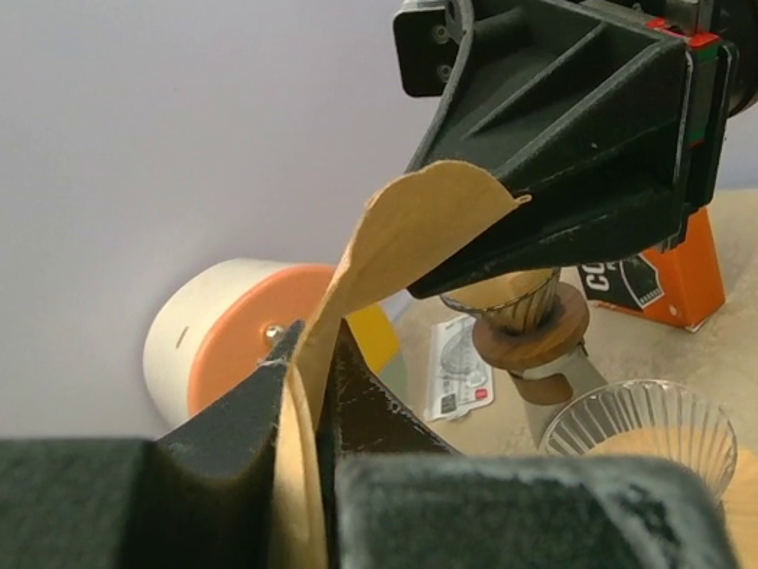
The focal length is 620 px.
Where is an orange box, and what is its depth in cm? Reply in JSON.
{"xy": [661, 286], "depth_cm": 61.4}
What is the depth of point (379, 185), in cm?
92.8
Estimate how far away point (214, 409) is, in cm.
9.4
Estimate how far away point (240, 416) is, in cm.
8.7
